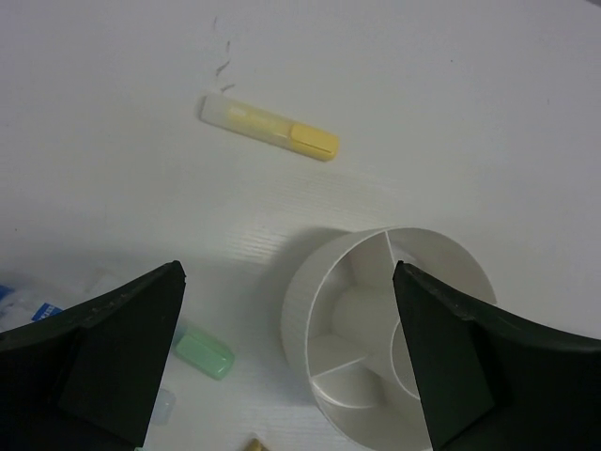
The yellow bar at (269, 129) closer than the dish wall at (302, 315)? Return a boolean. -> false
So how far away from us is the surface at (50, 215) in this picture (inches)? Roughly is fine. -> 10
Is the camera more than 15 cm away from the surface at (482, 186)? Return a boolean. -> true
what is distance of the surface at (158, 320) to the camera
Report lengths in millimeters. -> 125
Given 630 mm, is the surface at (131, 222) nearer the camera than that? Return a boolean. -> true
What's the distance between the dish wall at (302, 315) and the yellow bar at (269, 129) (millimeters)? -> 161
